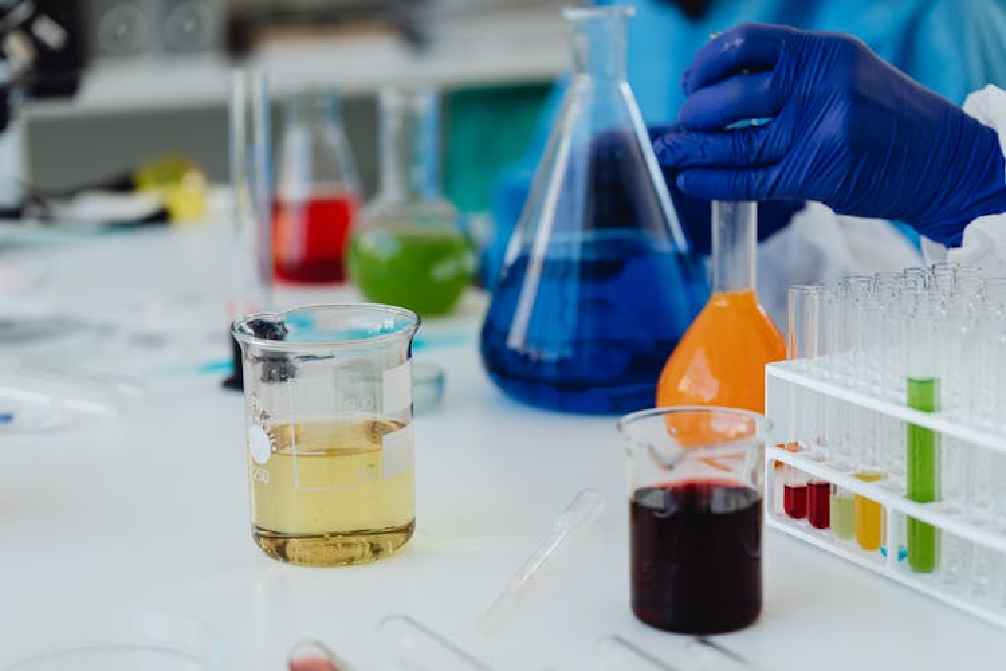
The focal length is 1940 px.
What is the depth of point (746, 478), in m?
0.834
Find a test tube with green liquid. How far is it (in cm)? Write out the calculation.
Position in the image: (922, 438)
Edge pixels: (922, 572), (924, 295)
Size in the image = √((924 - 922)² + (572 - 295)²) = 277 px
Actual size ≈ 12.3 cm
Distance from the camera = focal length × actual size / size in the image = 1940 × 12.3 / 277 = 86.1 cm
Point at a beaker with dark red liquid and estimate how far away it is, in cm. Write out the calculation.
Position in the image: (696, 517)
Edge pixels: (691, 407), (699, 632)
Size in the image = √((699 - 691)² + (632 - 407)²) = 225 px
Actual size ≈ 9.6 cm
Distance from the camera = focal length × actual size / size in the image = 1940 × 9.6 / 225 = 82.8 cm
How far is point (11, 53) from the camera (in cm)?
139.8
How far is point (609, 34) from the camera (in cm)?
111.8
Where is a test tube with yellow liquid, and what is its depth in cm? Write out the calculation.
Position in the image: (865, 419)
Edge pixels: (860, 277), (871, 550)
Size in the image = √((871 - 860)² + (550 - 277)²) = 273 px
Actual size ≈ 12.8 cm
Distance from the camera = focal length × actual size / size in the image = 1940 × 12.8 / 273 = 91.0 cm
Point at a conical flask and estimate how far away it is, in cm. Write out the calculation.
Position in the image: (594, 248)
Edge pixels: (578, 409), (610, 7)
Size in the image = √((610 - 578)² + (409 - 7)²) = 403 px
Actual size ≈ 23.5 cm
Distance from the camera = focal length × actual size / size in the image = 1940 × 23.5 / 403 = 113.1 cm
